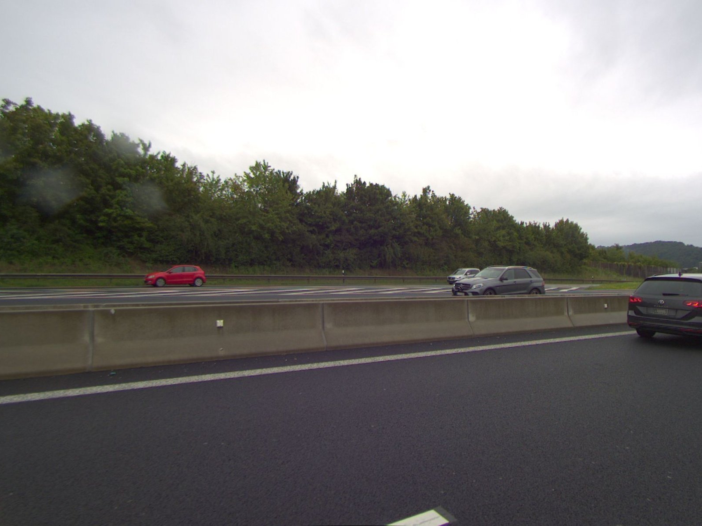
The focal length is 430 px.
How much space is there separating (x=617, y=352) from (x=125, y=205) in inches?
1445

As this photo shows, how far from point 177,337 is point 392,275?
40075 millimetres

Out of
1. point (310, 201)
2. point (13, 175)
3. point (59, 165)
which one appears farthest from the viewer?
point (310, 201)

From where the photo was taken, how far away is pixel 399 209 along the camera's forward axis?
53.6m

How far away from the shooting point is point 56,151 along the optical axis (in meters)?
32.4

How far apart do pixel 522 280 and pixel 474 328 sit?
12.0m

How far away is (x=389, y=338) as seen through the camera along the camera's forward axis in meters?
8.22

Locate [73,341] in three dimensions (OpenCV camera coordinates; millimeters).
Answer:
(-3751, 1019, 5918)

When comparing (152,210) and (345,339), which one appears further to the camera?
(152,210)

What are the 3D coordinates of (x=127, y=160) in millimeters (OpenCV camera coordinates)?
(-18653, -8244, 36463)

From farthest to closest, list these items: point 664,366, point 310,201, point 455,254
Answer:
point 455,254 → point 310,201 → point 664,366

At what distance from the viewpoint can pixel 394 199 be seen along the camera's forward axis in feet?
177

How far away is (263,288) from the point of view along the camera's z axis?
2484 centimetres

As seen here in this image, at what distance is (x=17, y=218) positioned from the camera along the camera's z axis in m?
31.8

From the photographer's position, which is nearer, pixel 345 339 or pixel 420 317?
pixel 345 339

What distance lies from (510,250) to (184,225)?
167 feet

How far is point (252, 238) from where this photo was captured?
1597 inches

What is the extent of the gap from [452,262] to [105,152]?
1655 inches

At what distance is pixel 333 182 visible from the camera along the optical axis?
53.0 meters

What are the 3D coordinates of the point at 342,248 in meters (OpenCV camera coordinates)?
(-0.97, -1.54, 47.95)

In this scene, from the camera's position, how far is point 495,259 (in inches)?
2605

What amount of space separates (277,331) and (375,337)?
6.13ft

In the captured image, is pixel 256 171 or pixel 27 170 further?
pixel 256 171
